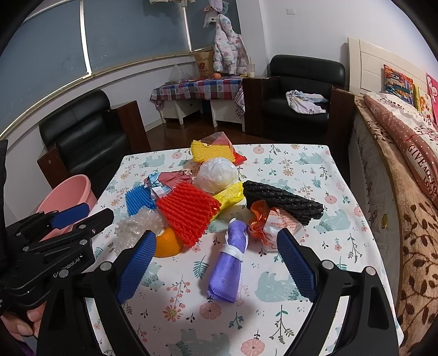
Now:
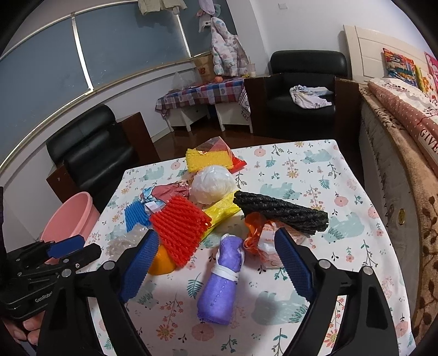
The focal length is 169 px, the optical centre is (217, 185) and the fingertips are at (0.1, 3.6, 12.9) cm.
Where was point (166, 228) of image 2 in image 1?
[174, 211]
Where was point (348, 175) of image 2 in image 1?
[338, 177]
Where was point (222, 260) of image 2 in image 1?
[232, 240]
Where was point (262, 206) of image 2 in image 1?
[269, 194]
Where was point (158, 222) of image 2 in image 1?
[166, 206]
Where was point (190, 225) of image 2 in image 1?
[200, 209]
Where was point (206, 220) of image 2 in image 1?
[217, 204]
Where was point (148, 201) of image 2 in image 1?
[154, 186]
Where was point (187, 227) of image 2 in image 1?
[198, 211]
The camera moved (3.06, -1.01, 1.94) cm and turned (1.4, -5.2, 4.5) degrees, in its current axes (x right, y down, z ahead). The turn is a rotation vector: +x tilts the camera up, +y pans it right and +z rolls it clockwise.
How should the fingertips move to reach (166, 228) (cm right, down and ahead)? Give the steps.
In image 1: (174, 211)
Lens distortion: too large to triangulate
Depth: about 19.8 cm
Right of the camera: about -6.4 cm
Down from the camera: about 5.3 cm
From the fingertips = (right, down, depth) - fingertips = (-6.4, 5.3, 19.8) - (0.1, 3.6, 12.9) = (-6.5, 1.7, 6.9) cm
Is that point where the fingertips would close? no
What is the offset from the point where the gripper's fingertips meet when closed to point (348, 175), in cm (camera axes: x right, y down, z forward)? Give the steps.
In image 1: (338, 177)
Lens distortion: too large to triangulate
Depth: about 22.1 cm
Right of the camera: about 22.1 cm
Down from the camera: about -1.8 cm
From the fingertips = (right, down, depth) - fingertips = (22.1, -1.8, 22.1) - (0.1, 3.6, 12.9) = (22.0, -5.4, 9.2) cm
Is that point where the fingertips would close? no
